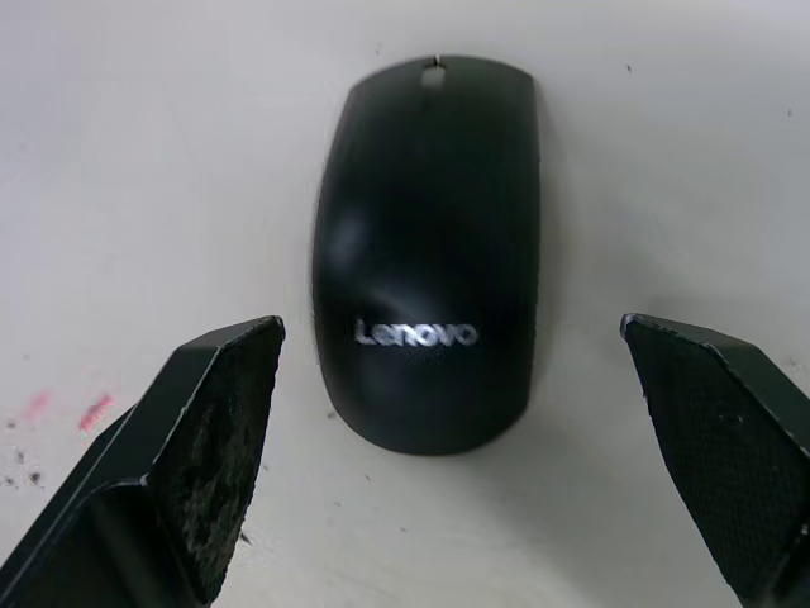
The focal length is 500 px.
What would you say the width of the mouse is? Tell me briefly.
Somewhere near 53 mm.
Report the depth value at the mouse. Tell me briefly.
Maybe 110 mm.
